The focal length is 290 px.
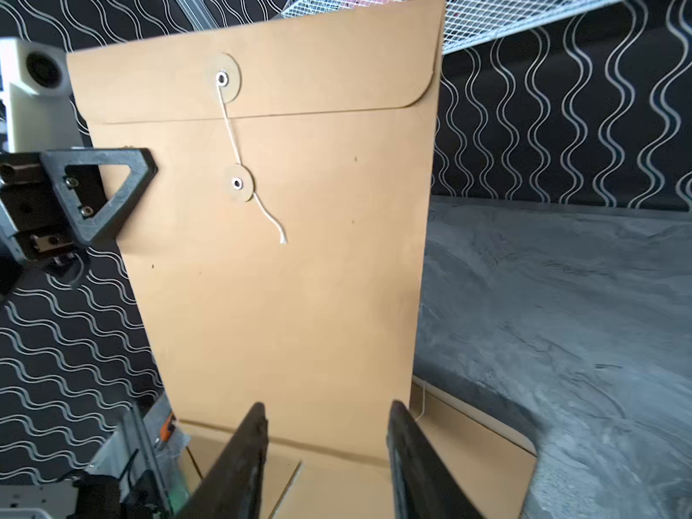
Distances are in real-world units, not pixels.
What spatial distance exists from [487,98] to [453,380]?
1.317 feet

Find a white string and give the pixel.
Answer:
[230, 132]

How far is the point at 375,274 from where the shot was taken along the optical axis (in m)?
0.189

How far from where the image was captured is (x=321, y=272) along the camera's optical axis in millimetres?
197

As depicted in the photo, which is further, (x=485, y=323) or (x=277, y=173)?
(x=485, y=323)

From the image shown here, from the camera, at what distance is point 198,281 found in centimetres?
22.1

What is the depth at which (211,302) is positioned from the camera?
0.227m

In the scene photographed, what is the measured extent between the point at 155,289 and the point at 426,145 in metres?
0.230

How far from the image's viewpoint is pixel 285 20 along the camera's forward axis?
0.484 ft

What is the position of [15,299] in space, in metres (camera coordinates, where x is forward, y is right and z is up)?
(0.506, -0.621, -0.071)

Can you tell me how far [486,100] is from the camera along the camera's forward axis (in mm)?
469

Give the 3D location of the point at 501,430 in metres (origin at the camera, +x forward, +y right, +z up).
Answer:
(0.350, 0.178, -0.183)

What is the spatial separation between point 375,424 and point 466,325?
26.2 centimetres

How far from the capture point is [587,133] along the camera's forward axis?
1.401ft

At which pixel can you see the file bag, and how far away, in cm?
(285, 269), 20.2 cm

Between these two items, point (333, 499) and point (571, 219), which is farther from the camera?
point (571, 219)

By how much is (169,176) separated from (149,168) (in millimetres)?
14

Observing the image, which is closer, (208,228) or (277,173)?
(277,173)

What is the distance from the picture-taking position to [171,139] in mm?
180
